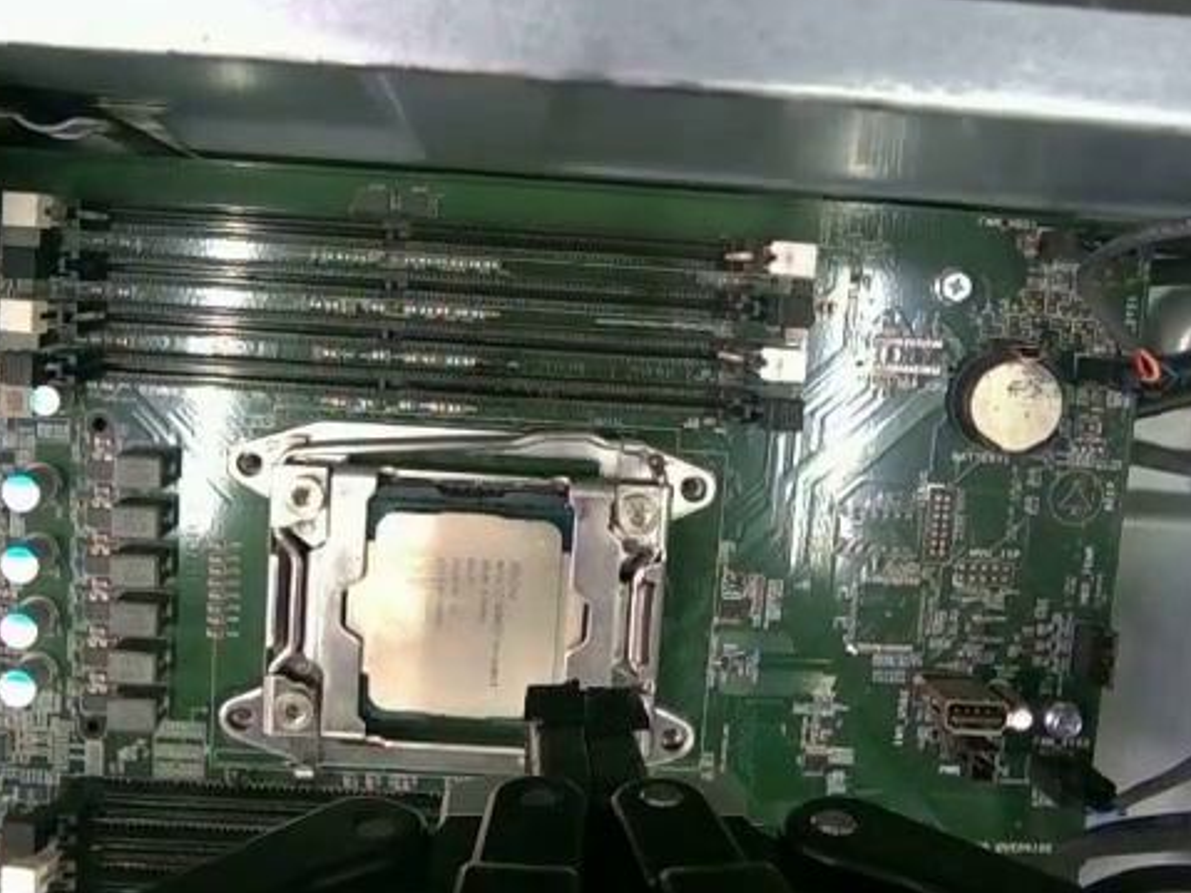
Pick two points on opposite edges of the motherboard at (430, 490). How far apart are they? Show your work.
Real size ≈ 14.0 cm
Edges: (430, 175), (430, 812)
Size in the image = 812 - 175 = 637 px
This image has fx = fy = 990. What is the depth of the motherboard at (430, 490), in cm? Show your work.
Depth = focal length × real size / size in the image = 990 × 14.0 / 637 = 21.8 cm
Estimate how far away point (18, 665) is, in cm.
20.9
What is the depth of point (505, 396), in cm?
21.2
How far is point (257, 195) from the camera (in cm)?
20.7
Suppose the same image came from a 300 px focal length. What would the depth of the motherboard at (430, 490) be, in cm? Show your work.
Depth = focal length × real size / size in the image = 300 × 14.0 / 637 = 6.6 cm
